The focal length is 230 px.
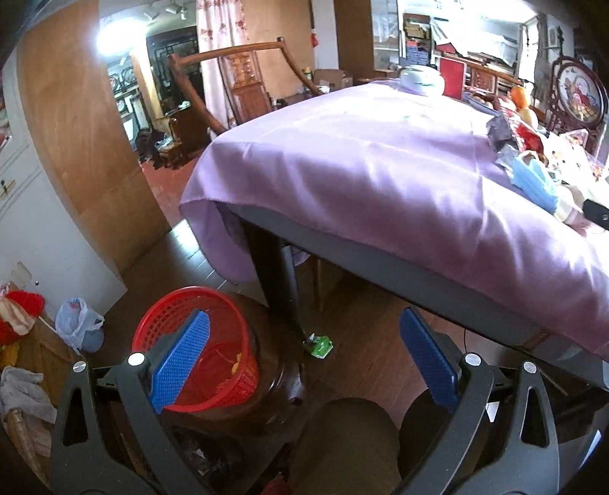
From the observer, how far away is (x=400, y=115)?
33.3 centimetres

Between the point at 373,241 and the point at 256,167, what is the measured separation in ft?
0.47

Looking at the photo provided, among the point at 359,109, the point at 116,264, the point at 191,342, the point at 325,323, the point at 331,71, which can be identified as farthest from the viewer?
the point at 331,71

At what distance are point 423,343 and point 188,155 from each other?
341.1 centimetres

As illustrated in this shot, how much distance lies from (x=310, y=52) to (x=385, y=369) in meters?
2.86

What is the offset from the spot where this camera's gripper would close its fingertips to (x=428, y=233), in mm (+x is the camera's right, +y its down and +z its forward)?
(94, -43, 30)

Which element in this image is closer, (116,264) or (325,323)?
(325,323)

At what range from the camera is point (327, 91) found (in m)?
1.90

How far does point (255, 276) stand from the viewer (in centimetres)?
53.4

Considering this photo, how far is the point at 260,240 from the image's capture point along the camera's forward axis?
42.1 centimetres

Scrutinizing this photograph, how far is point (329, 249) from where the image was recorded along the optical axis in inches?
10.30

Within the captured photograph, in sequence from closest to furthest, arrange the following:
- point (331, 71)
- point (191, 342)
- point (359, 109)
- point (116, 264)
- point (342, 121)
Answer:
point (191, 342) → point (342, 121) → point (359, 109) → point (116, 264) → point (331, 71)

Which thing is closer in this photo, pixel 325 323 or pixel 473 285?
pixel 473 285

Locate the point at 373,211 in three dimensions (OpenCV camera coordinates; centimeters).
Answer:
(5.6, -2.6, 18.4)

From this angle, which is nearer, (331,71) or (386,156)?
(386,156)

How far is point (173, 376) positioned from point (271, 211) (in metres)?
0.24

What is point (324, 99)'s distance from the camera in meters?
0.42

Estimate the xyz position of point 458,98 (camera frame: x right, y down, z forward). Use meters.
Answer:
(0.504, -0.478, 0.537)

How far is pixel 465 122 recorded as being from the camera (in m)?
0.34

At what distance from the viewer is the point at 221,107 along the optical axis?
1545 millimetres

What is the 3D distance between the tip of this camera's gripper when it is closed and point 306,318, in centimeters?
80.9

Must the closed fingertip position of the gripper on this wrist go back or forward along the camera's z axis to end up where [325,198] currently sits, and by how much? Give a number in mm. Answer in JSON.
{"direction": "forward", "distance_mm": 77}

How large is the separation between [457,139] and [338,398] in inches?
31.18

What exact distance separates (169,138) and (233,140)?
3.40 m

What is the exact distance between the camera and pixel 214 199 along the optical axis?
27.6 cm

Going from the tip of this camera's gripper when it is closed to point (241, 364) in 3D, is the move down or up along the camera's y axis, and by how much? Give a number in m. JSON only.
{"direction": "down", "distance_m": 0.119}

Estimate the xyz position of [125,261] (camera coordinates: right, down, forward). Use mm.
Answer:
(-1234, 122, 1260)
